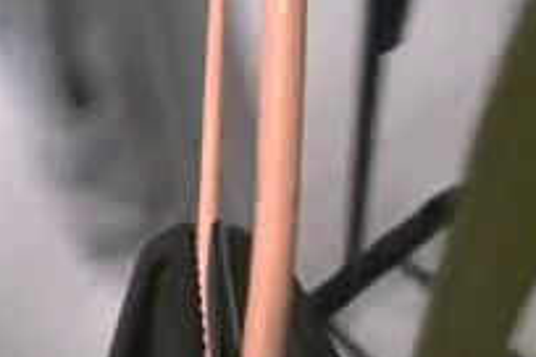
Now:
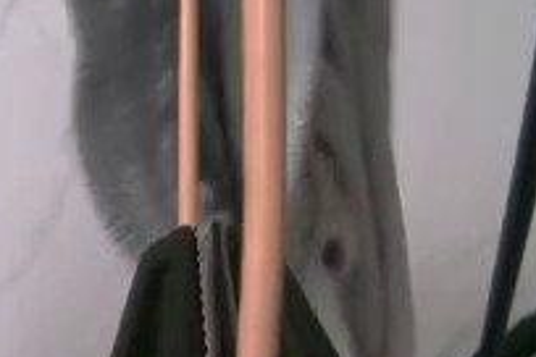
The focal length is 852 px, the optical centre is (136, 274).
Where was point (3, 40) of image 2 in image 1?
out of view
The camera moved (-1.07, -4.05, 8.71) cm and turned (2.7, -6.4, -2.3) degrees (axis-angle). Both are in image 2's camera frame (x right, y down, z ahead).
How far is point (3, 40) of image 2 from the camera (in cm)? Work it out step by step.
Same point in image 1: out of view, so can't triangulate
Depth by eye ≈ 161.6 cm
